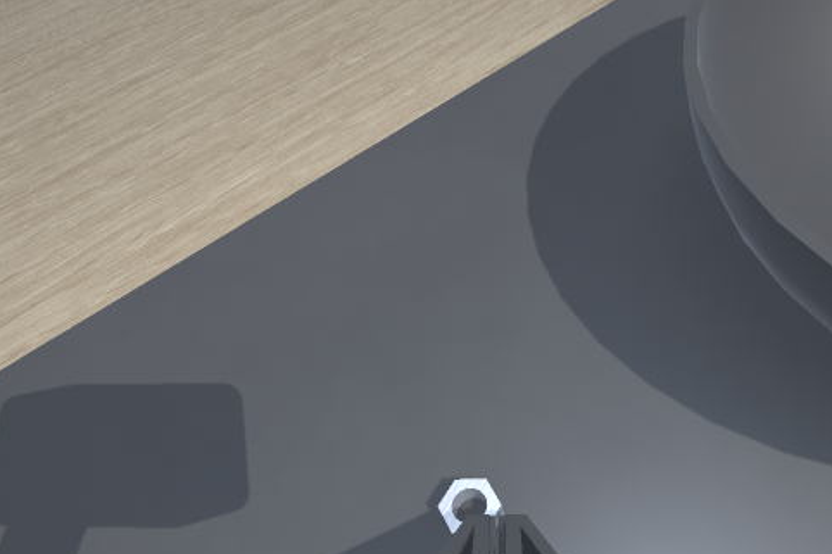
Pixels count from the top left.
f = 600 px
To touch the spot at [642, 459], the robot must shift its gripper 3.6 centimetres right, 0.8 centimetres up and 1.9 centimetres forward.
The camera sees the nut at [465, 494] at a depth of 14.4 centimetres.
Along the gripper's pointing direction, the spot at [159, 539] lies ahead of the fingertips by 1.8 centimetres.
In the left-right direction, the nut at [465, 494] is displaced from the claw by 0.8 centimetres left.
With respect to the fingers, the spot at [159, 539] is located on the left.
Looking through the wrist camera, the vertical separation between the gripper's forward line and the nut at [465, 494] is 0.2 centimetres up.
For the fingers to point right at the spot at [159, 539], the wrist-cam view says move down.
